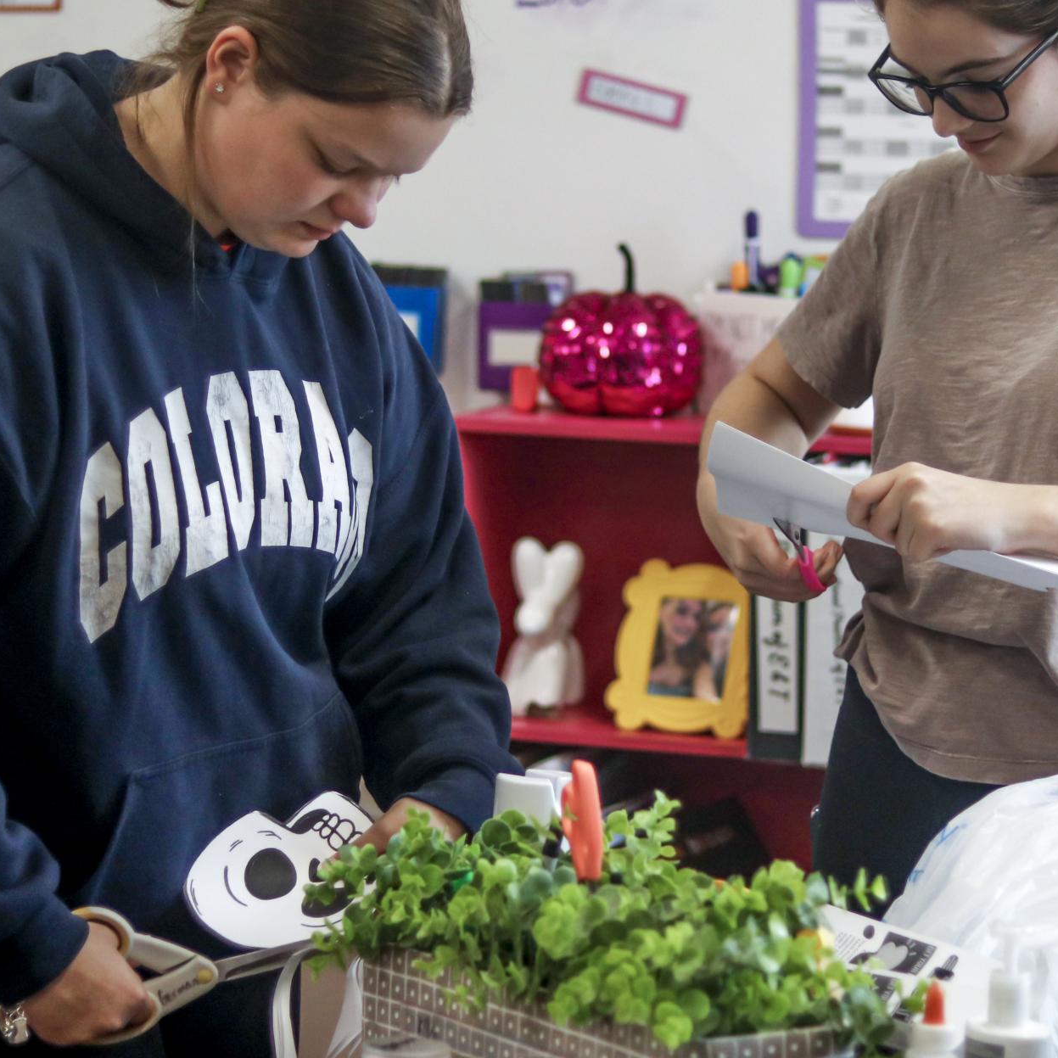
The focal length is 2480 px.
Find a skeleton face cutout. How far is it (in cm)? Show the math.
Location: (271, 873)
Endpoints: (204, 926), (358, 805)
Size in the image = √((358 − 204)² + (926 − 805)²) = 196 px
Physical size ≈ 13.0 cm
Depth = focal length × physical size ÷ size in the image = 2480 × 13.0 ÷ 196 = 164.5 cm
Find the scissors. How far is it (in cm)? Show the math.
Location: (180, 968)
Endpoints: (76, 914), (309, 948)
Size in the image = √((309 − 76)² + (948 − 914)²) = 235 px
Physical size ≈ 14.8 cm
Depth = focal length × physical size ÷ size in the image = 2480 × 14.8 ÷ 235 = 156.2 cm
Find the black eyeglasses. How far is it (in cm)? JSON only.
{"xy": [955, 91], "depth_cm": 175.4}
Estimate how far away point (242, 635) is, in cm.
171.0
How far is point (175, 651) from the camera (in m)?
1.673
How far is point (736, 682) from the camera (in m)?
2.948
